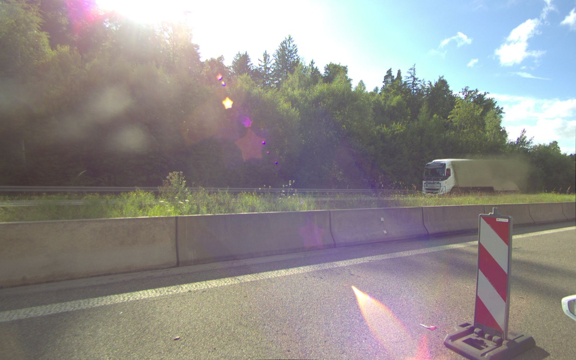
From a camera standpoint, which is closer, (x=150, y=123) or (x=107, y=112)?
(x=107, y=112)

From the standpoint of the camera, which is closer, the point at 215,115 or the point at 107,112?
the point at 107,112

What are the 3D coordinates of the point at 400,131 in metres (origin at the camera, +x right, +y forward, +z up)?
(16.21, 43.57, 7.12)

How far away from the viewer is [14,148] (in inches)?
825

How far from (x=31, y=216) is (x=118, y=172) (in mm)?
21193

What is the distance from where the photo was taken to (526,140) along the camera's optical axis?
66.0 m

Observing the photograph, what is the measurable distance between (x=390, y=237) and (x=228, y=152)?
22.0 m

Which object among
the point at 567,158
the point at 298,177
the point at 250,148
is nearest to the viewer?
the point at 250,148

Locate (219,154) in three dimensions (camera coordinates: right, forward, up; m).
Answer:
(-6.63, 27.51, 2.45)

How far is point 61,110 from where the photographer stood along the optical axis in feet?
68.1

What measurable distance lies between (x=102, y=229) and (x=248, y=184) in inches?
971

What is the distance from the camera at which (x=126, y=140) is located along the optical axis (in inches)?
890

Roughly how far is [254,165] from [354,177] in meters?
14.3

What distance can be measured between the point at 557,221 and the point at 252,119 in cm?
2299

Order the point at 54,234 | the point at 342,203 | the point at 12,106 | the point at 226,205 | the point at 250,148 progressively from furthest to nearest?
1. the point at 250,148
2. the point at 12,106
3. the point at 342,203
4. the point at 226,205
5. the point at 54,234

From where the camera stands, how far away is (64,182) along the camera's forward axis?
2210cm

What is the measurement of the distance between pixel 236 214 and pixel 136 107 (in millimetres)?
21260

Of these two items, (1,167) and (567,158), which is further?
(567,158)

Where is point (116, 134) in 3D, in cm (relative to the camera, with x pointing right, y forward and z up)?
(-1359, 2315, 358)

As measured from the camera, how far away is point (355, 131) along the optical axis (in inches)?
1311

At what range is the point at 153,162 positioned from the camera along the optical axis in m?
23.4

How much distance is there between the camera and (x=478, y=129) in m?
49.0

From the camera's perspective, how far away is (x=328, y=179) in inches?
1378
